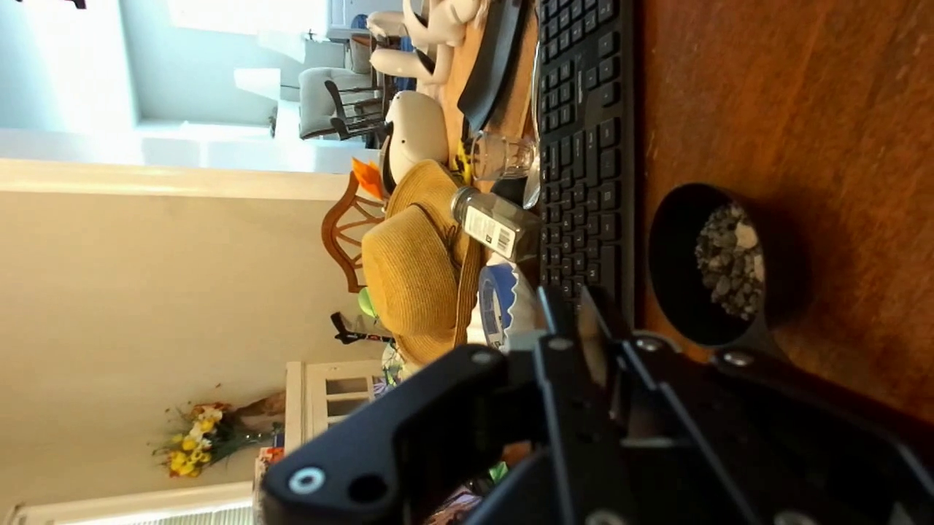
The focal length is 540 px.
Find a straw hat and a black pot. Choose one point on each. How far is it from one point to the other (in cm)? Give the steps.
Straw hat: at (423, 259), depth ≈ 72.9 cm
Black pot: at (718, 330), depth ≈ 29.2 cm
Offset across the image ≈ 20.4 cm
Depth offset = 72.9 − 29.2 = 43.7 cm
Total distance = √(offset across the image² + depth offset²) = √(20.4² + 43.7²) = 48.2 cm
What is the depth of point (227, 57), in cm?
435.4
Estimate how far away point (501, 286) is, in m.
0.545
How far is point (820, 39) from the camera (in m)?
0.262
